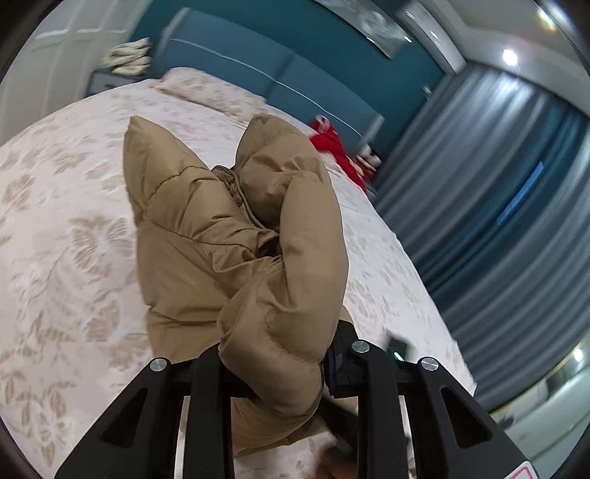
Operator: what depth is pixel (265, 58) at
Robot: about 1.24 m
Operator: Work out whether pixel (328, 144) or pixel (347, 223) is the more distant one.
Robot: pixel (328, 144)
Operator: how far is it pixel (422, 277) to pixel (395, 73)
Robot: about 1.82 m
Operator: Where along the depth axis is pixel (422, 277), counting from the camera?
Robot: about 1.48 m
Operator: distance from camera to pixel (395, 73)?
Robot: about 1.50 m
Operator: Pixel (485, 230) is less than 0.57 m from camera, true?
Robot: no
